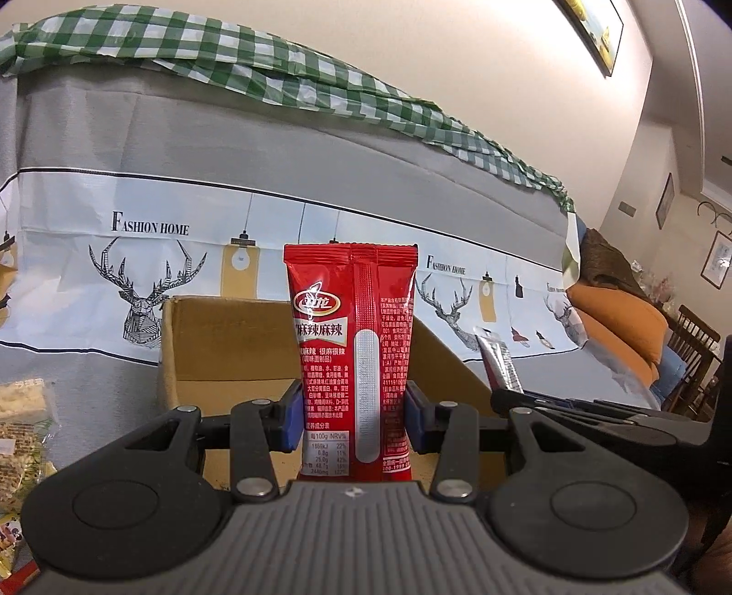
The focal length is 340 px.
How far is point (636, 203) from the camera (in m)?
2.110
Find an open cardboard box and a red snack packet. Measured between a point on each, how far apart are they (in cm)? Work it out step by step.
Open cardboard box: pixel (215, 339), depth ≈ 30.9 cm
Red snack packet: pixel (352, 330), depth ≈ 12.8 cm
Offset in the image plane ≈ 13.6 cm
Depth offset = 30.9 − 12.8 = 18.1 cm
Straight-line distance = √(offset in the image plane² + depth offset²) = √(13.6² + 18.1²) = 22.6 cm
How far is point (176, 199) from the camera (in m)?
0.447
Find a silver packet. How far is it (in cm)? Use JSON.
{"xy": [501, 364], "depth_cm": 24.6}
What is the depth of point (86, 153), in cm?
33.3
